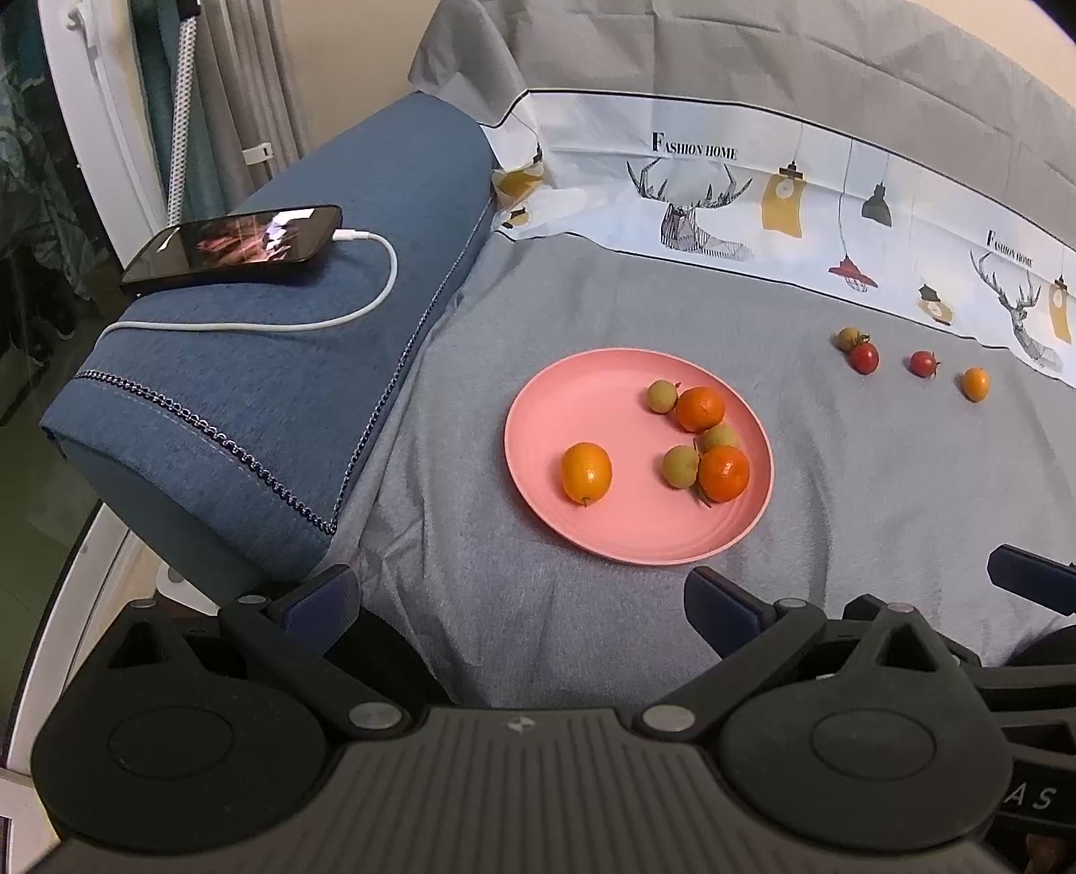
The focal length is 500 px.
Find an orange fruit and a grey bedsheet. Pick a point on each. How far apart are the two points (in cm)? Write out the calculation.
Orange fruit: pixel (584, 465), depth ≈ 32.3 cm
Grey bedsheet: pixel (902, 481), depth ≈ 34.2 cm
Offset in the image plane ≈ 28.8 cm
Depth offset = 34.2 − 32.3 = 1.9 cm
Straight-line distance = √(offset in the image plane² + depth offset²) = √(28.8² + 1.9²) = 28.9 cm
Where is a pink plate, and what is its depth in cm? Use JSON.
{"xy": [592, 396], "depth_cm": 39.6}
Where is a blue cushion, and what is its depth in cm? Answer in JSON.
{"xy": [252, 432], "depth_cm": 22.5}
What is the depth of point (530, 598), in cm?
29.7
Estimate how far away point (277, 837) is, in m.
0.035
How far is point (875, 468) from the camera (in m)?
0.351
